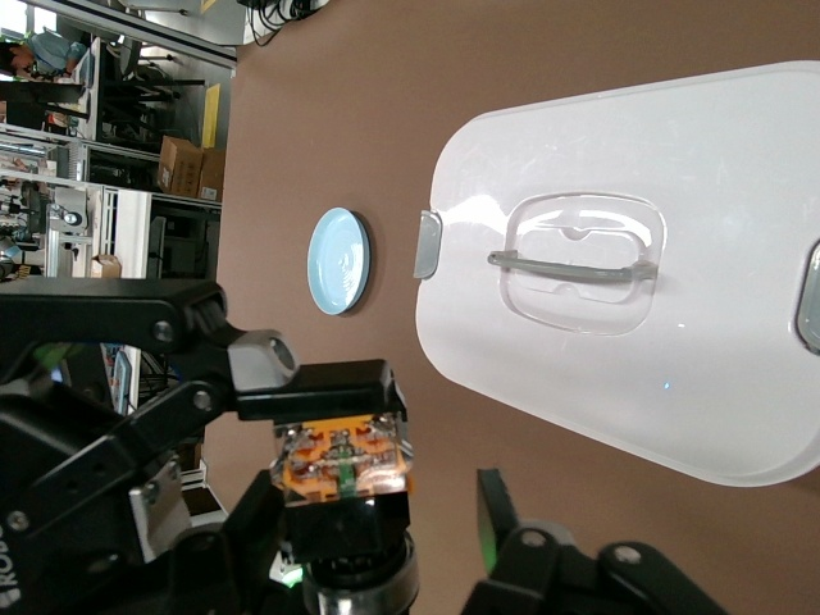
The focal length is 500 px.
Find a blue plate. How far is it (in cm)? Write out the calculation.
Location: (340, 246)
Opposite edges: (338, 208), (338, 313)
Apparent size = 313 − 208 = 105 px
True size ≈ 18.3 cm
Distance = focal length × true size ÷ apparent size = 500 × 18.3 ÷ 105 = 87.1 cm
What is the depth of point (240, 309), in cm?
125.6
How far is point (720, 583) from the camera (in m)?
0.415
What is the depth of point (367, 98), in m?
0.833
